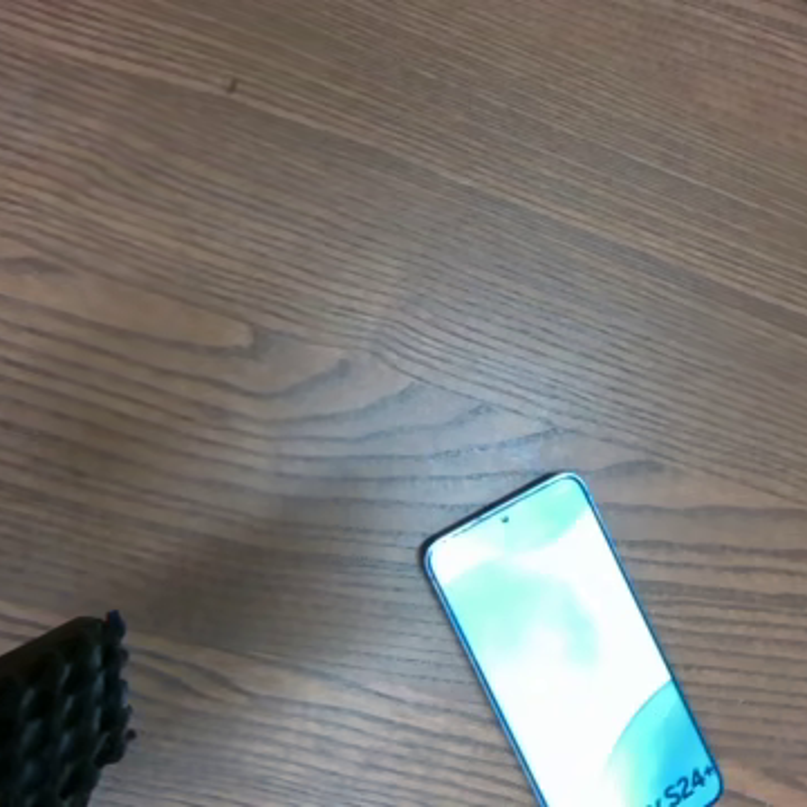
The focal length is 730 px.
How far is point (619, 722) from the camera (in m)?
0.301
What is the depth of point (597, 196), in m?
0.332
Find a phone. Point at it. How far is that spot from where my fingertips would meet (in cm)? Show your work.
Where the fingertips would meet: at (463, 662), depth ≈ 9.5 cm
Phone: at (525, 572), depth ≈ 29.8 cm
Forward = object depth - fingertip depth = 29.8 - 9.5 = 20.3 cm
Right of the fingertips ≈ 2.3 cm
Down from the fingertips ≈ 3.5 cm
Straight-line distance = √(forward² + right² + down²) = √(20.3² + 2.3² + 3.5²) = 20.7 cm
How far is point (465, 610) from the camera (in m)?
0.292
